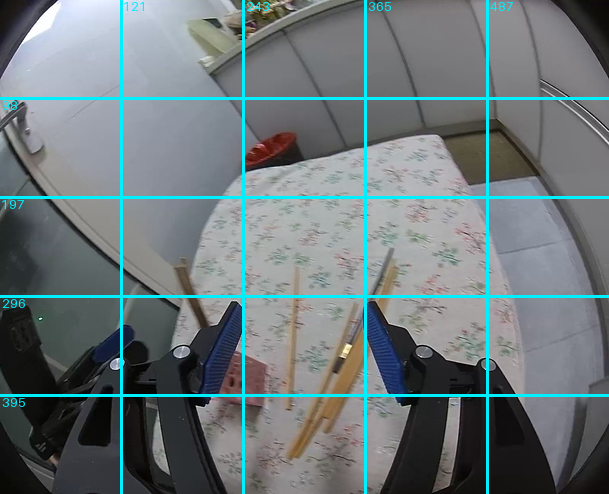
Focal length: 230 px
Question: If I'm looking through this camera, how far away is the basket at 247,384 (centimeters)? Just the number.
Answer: 26.4

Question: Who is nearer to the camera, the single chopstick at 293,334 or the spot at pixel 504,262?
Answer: single chopstick at 293,334

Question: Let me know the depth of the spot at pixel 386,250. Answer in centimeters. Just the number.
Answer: 34.3

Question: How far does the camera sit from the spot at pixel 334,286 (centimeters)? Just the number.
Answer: 35.1

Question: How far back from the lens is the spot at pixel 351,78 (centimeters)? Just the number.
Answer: 77.2

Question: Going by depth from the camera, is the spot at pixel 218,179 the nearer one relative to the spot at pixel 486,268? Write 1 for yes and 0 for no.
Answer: 0

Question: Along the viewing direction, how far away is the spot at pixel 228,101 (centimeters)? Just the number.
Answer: 92.5

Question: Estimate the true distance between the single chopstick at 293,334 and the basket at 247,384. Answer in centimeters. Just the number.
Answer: 10.2

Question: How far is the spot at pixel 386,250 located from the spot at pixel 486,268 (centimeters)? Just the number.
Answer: 15.7

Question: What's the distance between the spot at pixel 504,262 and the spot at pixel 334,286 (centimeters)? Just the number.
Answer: 53.7

